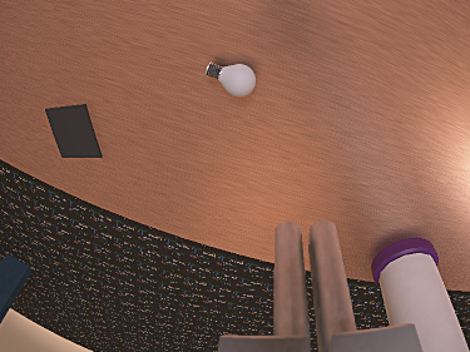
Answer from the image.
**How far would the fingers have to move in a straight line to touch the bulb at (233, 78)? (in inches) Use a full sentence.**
Distance from the claw tips to the bulb at (233, 78) is estimated at 6.3in.

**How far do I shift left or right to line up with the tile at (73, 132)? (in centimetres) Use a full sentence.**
To line the gripper up with the tile at (73, 132), it needs to move 23.1cm to the left.

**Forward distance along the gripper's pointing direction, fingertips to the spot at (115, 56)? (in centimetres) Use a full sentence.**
The along-axis distance from the fingertips to the spot at (115, 56) works out to 18.3cm.

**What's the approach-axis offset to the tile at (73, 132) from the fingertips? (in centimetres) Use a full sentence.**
The gripper's remaining advance to be level with the tile at (73, 132) is 18.3cm.

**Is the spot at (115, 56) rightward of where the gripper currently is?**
no

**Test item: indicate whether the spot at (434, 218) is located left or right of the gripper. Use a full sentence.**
Measured against the claw, the spot at (434, 218) lies right.

